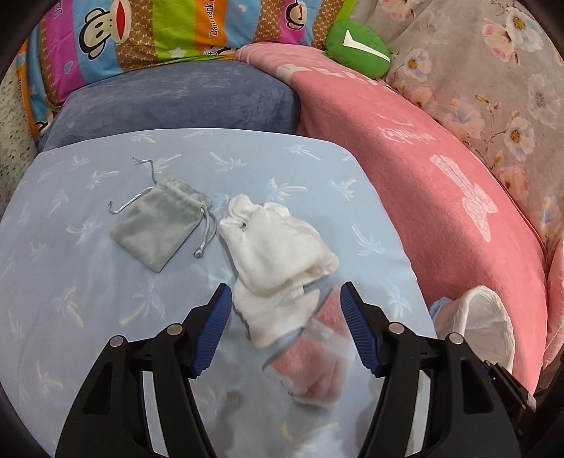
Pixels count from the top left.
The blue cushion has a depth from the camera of 44.5 cm.
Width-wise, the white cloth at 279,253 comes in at 7.1 cm.
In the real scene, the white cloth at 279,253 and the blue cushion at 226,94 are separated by 48.0 cm, point to point.
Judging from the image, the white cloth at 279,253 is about 12.6 cm long.
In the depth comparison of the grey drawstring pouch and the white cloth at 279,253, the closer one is the white cloth.
